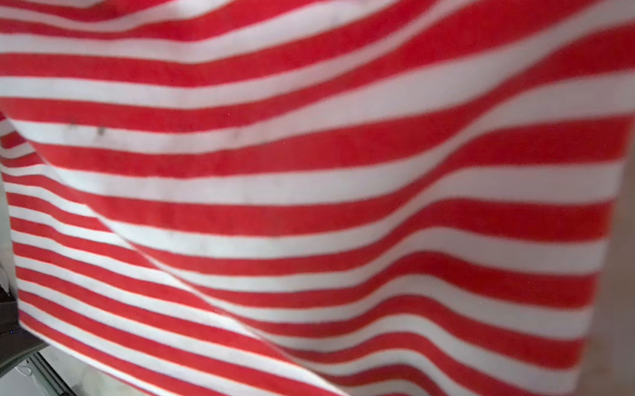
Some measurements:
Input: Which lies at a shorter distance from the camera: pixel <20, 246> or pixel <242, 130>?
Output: Pixel <242, 130>
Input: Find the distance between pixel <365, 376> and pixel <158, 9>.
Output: 9.0cm
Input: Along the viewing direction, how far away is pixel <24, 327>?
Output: 18.1cm
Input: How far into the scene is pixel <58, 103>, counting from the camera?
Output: 9.9cm
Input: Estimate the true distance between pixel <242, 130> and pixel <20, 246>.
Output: 16.5cm
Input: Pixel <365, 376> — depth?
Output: 9.6cm
